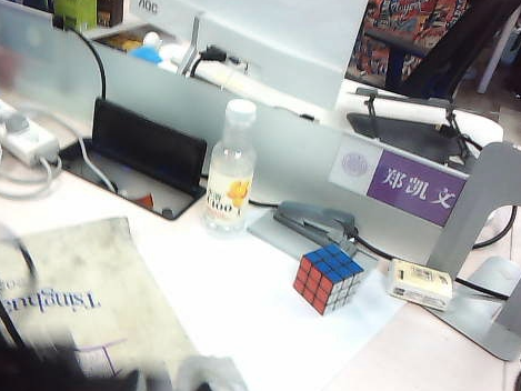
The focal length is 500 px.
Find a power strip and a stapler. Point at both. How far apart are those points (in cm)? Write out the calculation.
Power strip: at (26, 140), depth ≈ 82.9 cm
Stapler: at (324, 226), depth ≈ 76.7 cm
Gap across the image ≈ 49.4 cm
Depth gap = 82.9 - 76.7 = 6.2 cm
Total distance = √(gap across the image² + depth gap²) = √(49.4² + 6.2²) = 49.8 cm
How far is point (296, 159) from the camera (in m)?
0.787
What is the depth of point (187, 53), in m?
1.002
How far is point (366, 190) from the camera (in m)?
0.747
